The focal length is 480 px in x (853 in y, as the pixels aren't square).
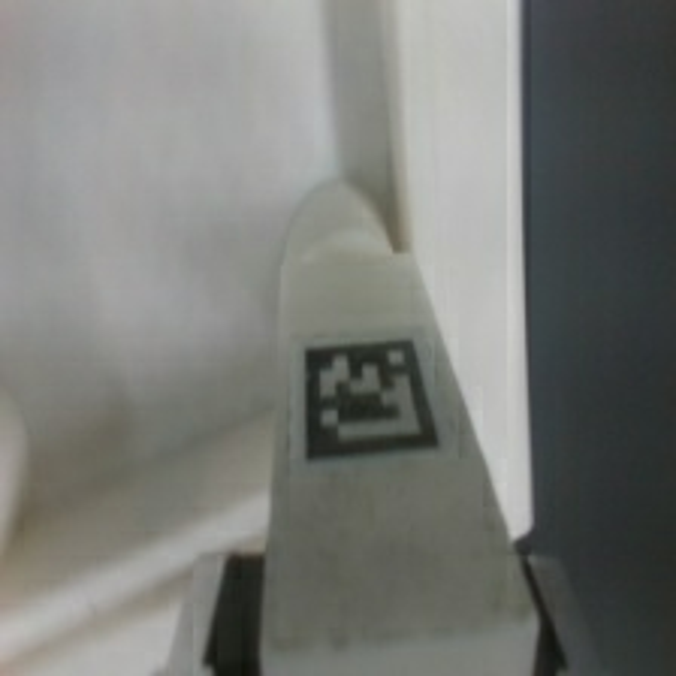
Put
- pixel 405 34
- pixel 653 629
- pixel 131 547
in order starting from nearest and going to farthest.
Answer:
pixel 405 34 → pixel 131 547 → pixel 653 629

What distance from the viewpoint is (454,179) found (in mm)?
108

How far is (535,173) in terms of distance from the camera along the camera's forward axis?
13.9 centimetres

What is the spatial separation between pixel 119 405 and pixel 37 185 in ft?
0.13

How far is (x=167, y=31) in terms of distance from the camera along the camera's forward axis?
0.394 ft

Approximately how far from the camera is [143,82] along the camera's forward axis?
0.12m

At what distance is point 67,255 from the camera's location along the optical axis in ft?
0.42

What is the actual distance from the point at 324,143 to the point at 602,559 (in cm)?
13.6

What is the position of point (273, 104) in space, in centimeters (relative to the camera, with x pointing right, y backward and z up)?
(-1.8, -12.5, 3.4)

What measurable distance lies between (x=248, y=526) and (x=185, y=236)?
1.84 inches

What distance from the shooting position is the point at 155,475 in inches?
5.37

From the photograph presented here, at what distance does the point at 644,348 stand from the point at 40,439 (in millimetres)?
187

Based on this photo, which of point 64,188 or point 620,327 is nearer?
point 64,188

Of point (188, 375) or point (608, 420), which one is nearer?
point (188, 375)

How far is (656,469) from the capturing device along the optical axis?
0.557 ft

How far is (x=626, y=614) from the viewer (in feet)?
0.61

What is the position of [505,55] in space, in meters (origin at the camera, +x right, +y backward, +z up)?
(0.035, -0.103, 0.034)

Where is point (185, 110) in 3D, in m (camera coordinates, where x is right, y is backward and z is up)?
(-0.041, -0.124, 0.032)

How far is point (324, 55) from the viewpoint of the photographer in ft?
0.41

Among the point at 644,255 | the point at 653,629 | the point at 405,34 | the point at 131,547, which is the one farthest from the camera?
the point at 653,629

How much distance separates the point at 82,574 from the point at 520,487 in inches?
4.54
